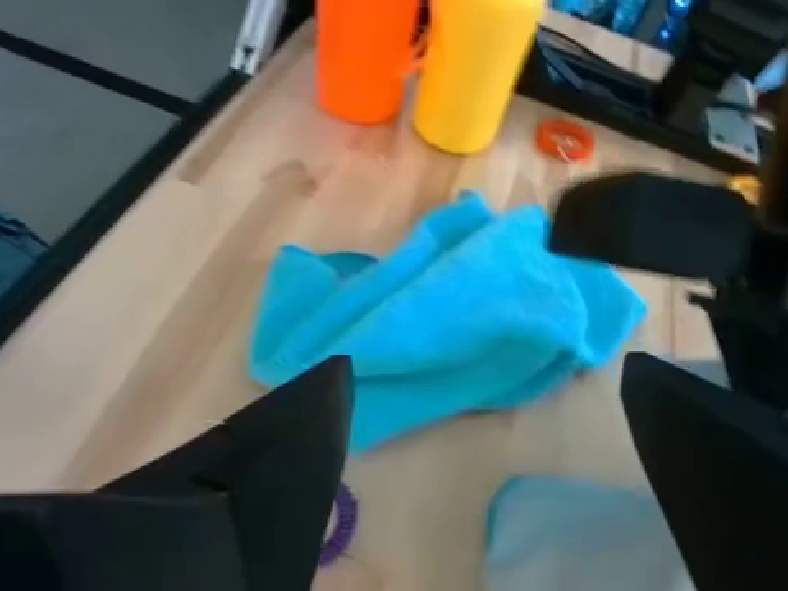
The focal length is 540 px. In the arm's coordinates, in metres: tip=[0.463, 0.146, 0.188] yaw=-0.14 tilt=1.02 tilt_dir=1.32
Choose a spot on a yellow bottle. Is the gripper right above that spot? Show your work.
Yellow bottle: at (481, 30)
Going straight down, the gripper lands at: (401, 566)
Gap right in the picture ≈ 0.023 m
Gap up in the picture ≈ 0.300 m
Picture right, in the arm's axes = (cos(yaw), sin(yaw)) = (cos(-0.14), sin(-0.14)) = (0.990, -0.140)
Picture up, in the arm's axes = (-sin(yaw), cos(yaw)) = (0.140, 0.990)
Move = gap right × picture right + gap up × picture up = 0.023 × (0.990, -0.140) + 0.300 × (0.140, 0.990) = (0.065, 0.294) m
Goal = tip + move = (0.463, 0.146) + (0.065, 0.294) = (0.528, 0.440) m
Distance to move = √(0.065² + 0.294²) = 0.301 m
Lined up (within 0.02 m)? 0.301 ≥ 0.02, so no
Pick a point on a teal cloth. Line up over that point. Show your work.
Teal cloth: at (468, 319)
Going straight down, the gripper lands at: (401, 566)
Gap right in the picture ≈ 0.025 m
Gap up in the picture ≈ 0.116 m
Picture right, in the arm's axes = (cos(yaw), sin(yaw)) = (cos(-0.14), sin(-0.14)) = (0.990, -0.140)
Picture up, in the arm's axes = (-sin(yaw), cos(yaw)) = (0.140, 0.990)
Move = gap right × picture right + gap up × picture up = 0.025 × (0.990, -0.140) + 0.116 × (0.140, 0.990) = (0.041, 0.111) m
Goal = tip + move = (0.463, 0.146) + (0.041, 0.111) = (0.504, 0.257) m
Distance to move = √(0.041² + 0.111²) = 0.118 m
Already lined up (within 0.02 m)? 0.118 ≥ 0.02, so no
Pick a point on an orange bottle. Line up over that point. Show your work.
Orange bottle: at (365, 27)
Going straight down, the gripper lands at: (401, 566)
Gap right in the picture ≈ -0.054 m
Gap up in the picture ≈ 0.316 m
Picture right, in the arm's axes = (cos(yaw), sin(yaw)) = (cos(-0.14), sin(-0.14)) = (0.990, -0.140)
Picture up, in the arm's axes = (-sin(yaw), cos(yaw)) = (0.140, 0.990)
Move = gap right × picture right + gap up × picture up = -0.054 × (0.990, -0.140) + 0.316 × (0.140, 0.990) = (-0.009, 0.320) m
Goal = tip + move = (0.463, 0.146) + (-0.009, 0.320) = (0.454, 0.466) m
Distance to move = √((-0.009)² + 0.320²) = 0.320 m
Already lined up (within 0.02 m)? 0.320 ≥ 0.02, so no
